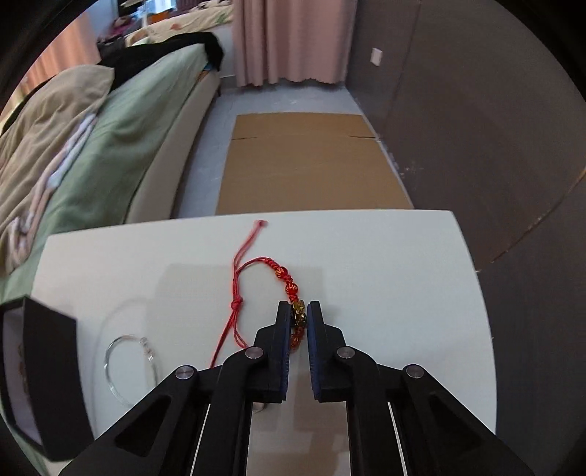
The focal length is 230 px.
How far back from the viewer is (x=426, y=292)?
0.430 ft

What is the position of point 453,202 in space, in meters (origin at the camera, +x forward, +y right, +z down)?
(0.523, 0.451, -0.142)

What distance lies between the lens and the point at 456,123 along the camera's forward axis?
433 millimetres

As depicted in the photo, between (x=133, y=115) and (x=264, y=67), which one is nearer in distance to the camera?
(x=133, y=115)

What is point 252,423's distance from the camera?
0.315 feet

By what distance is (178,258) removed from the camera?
0.141 meters

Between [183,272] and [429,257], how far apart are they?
0.560 ft

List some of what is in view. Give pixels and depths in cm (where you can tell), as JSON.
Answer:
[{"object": "white tabletop", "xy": [385, 264], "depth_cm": 14.1}, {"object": "dark wall", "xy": [475, 127]}]

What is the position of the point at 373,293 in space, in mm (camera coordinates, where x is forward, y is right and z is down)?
(132, 48, 26)

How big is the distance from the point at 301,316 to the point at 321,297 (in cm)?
1.8

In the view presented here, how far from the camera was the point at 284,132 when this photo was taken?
915 millimetres

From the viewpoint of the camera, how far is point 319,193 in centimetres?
74.7

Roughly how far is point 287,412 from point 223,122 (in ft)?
3.934

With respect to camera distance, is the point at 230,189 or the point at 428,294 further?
the point at 230,189

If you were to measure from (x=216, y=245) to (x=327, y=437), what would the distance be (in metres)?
0.139

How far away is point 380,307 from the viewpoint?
12.8 centimetres

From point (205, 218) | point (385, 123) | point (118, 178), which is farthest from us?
point (385, 123)

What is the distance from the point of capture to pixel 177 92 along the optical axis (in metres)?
0.519
